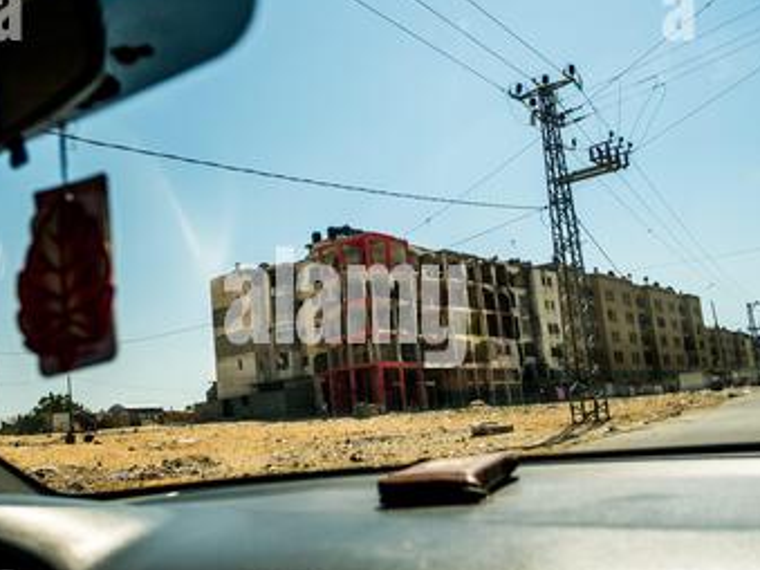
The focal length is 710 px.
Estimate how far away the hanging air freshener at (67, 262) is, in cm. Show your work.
Endpoints: (60, 184), (69, 373)
Physical size: about 24.4 cm
Size in the image = sqrt((69 - 60)^2 + (373 - 184)^2) = 189 px
Depth = focal length * physical size / size in the image = 710 * 24.4 / 189 = 91.7 cm
